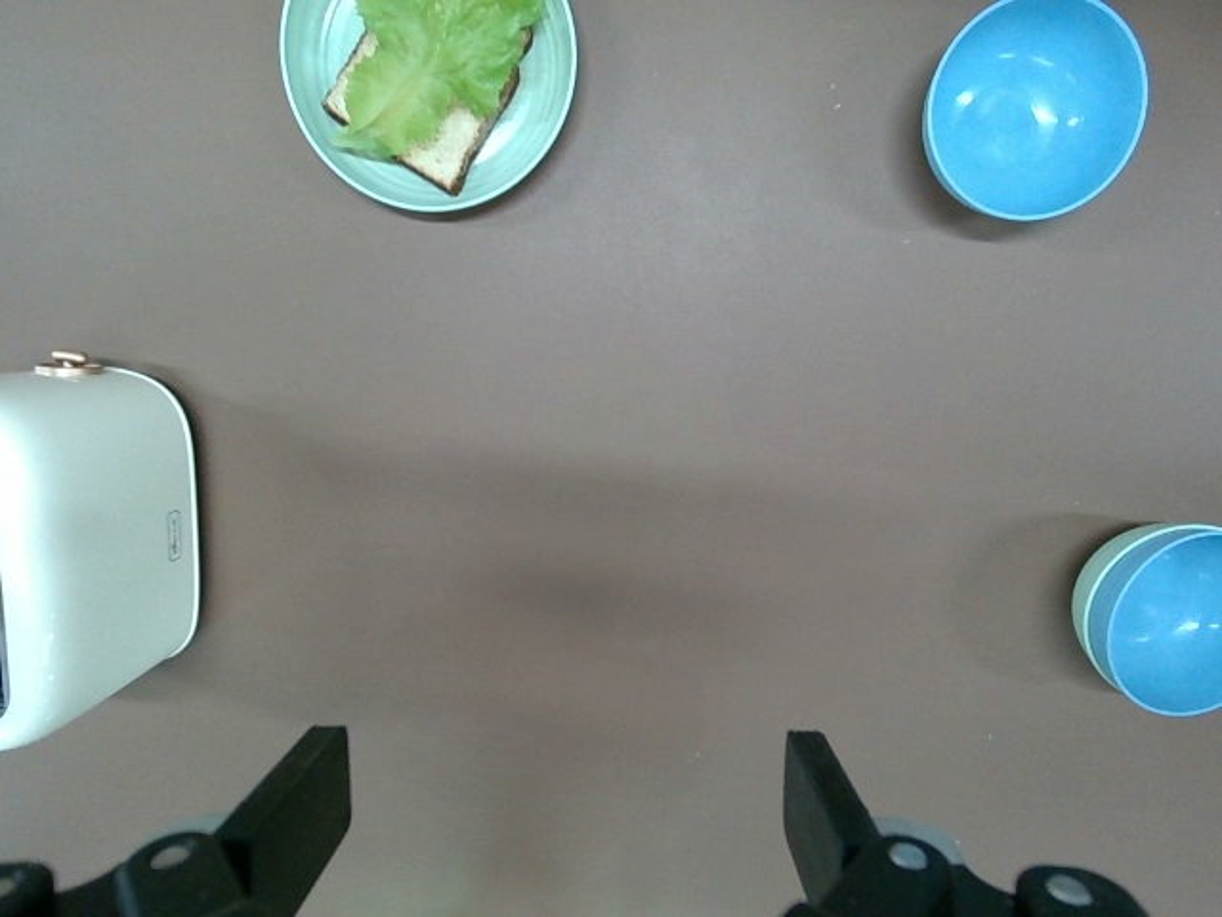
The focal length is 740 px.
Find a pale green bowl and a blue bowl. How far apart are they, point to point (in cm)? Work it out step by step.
Pale green bowl: at (1087, 608), depth ≈ 53.2 cm
Blue bowl: at (1177, 625), depth ≈ 55.6 cm
Difference in the image plane ≈ 8.6 cm
Depth difference = 55.6 - 53.2 = 2.4 cm
Distance = sqrt(difference in the image plane^2 + depth difference^2) = sqrt(8.6^2 + 2.4^2) = 8.9 cm
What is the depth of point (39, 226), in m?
0.541
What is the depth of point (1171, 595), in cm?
55.4
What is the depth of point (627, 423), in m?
0.551
